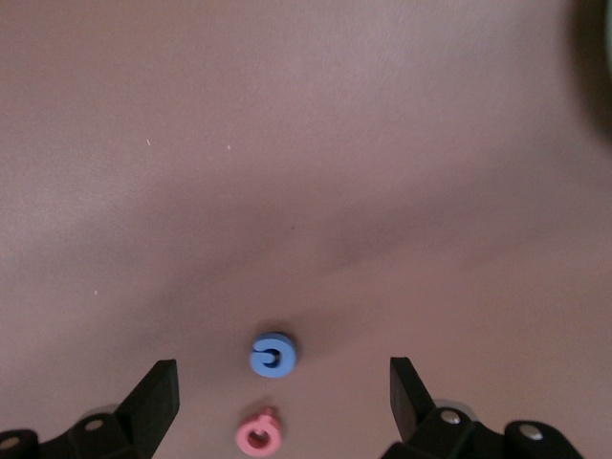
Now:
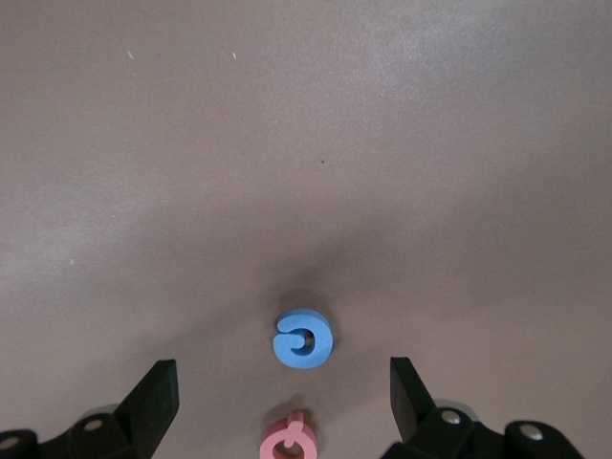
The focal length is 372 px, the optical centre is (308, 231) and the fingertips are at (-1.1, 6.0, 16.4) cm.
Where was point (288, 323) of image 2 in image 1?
[262, 344]
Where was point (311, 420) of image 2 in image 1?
[277, 414]
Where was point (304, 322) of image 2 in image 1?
[274, 344]
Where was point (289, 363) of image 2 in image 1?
[261, 373]
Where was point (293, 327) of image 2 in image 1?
[265, 347]
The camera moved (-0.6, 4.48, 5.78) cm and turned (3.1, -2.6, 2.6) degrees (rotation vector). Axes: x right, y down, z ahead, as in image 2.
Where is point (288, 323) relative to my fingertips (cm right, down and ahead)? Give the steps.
Same point in image 1: (262, 344)
Lens distortion: small
With the camera's turn undone = (262, 344) rotated by (-3.1, 2.6, -2.6) degrees = (284, 367)
Shift in y = 367 - 323 = 44 px
Pixels from centre = 367 - 231 = 136 px
Depth = (focal length · move down - pixels from centre · move ahead) / shift = (372 · 4.48 - 136 · 5.78) / 44 = (1666.56 - 786.08) / 44 = 880.48 / 44 = 20.0 cm
Right of the camera = (x - centre x) · depth / focal length = (288 - 308) · 20.0 / 372 = -1.1 cm
Down from the camera = (y - centre y) · depth / focal length = (323 - 231) · 20.0 / 372 = 4.9 cm
Offset = (right, down, depth) - fingertips = (-1.1, 4.9, 20.0) - (-1.1, 6.0, 16.4) = (0.0, -1.1, 3.6) cm
Between the fingers? no
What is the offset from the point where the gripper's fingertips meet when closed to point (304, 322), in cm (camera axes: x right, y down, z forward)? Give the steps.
Same point in image 1: (274, 344)
Lens distortion: small
With the camera's turn undone = (274, 344) rotated by (-3.1, 2.6, -2.6) degrees = (296, 367)
Shift in y = 367 - 322 = 45 px
Pixels from centre = 367 - 231 = 136 px
Depth = (focal length · move down - pixels from centre · move ahead) / shift = (372 · 4.48 - 136 · 5.78) / 45 = (1666.56 - 786.08) / 45 = 880.48 / 45 = 19.6 cm
Right of the camera = (x - centre x) · depth / focal length = (304 - 308) · 19.6 / 372 = -0.2 cm
Down from the camera = (y - centre y) · depth / focal length = (322 - 231) · 19.6 / 372 = 4.8 cm
Offset = (right, down, depth) - fingertips = (-0.2, 4.8, 19.6) - (-1.1, 6.0, 16.4) = (0.9, -1.2, 3.2) cm
Between the fingers? no
